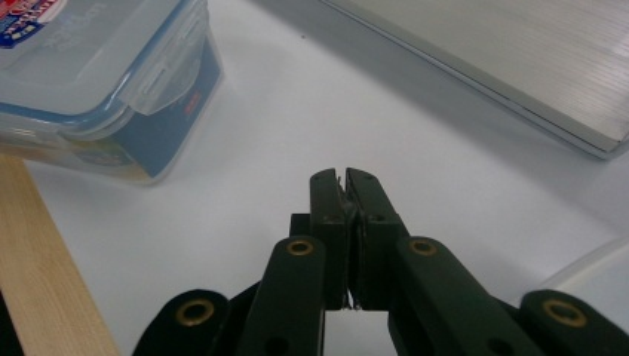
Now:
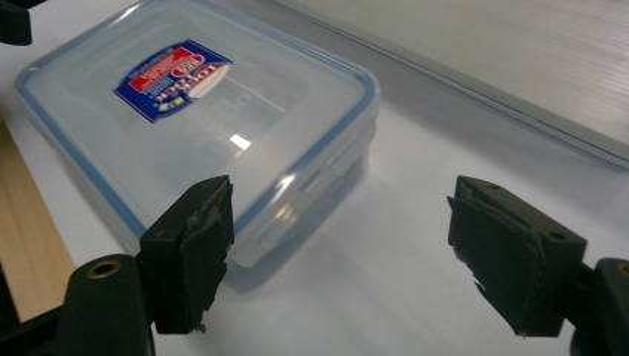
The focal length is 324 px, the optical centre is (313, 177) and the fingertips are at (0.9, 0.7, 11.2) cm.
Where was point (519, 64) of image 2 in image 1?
[512, 52]
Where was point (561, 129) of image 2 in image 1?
[545, 117]
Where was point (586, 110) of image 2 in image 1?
[570, 100]
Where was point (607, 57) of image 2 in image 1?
[594, 50]
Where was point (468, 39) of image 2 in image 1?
[465, 24]
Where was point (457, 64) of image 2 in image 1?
[453, 48]
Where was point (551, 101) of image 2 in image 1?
[538, 90]
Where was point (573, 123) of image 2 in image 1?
[556, 112]
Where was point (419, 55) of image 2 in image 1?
[415, 37]
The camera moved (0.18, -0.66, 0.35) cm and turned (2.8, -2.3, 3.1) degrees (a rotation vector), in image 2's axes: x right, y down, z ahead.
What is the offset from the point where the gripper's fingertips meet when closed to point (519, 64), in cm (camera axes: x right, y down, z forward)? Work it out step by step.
Same point in image 1: (512, 52)
Lens distortion: small
With the camera's turn undone = (512, 52) rotated by (-2.8, 2.3, -3.1) degrees = (520, 56)
Disparity in y = 56 − 64 = -8 px, too small to triangulate
Estimated depth ≈ 21.4 cm
Right of the camera ≈ 13.8 cm
Down from the camera ≈ -7.6 cm
From the fingertips = (right, down, depth) − fingertips = (13.8, -7.6, 21.4) − (0.9, 0.7, 11.2) = (12.9, -8.3, 10.2) cm
Between the fingers? no
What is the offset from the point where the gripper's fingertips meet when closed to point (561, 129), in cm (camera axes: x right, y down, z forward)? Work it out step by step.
Same point in image 1: (545, 117)
Lens distortion: small
With the camera's turn undone = (545, 117) rotated by (-2.8, 2.3, -3.1) degrees = (560, 119)
Disparity in y = 119 − 129 = -10 px
Pixels from centre = 119 − 177 = -58 px
Depth = (focal length × move down − pixels from centre × move ahead) / disparity = (324 × (-0.66) − (-58) × 0.35) / (-10) = (-213.84 − (-20.3)) / (-10) = -193.54 / (-10) = 19.4 cm
Right of the camera ≈ 15.0 cm
Down from the camera ≈ -2.9 cm
From the fingertips = (right, down, depth) − fingertips = (15.0, -2.9, 19.4) − (0.9, 0.7, 11.2) = (14.1, -3.6, 8.2) cm
Between the fingers? no
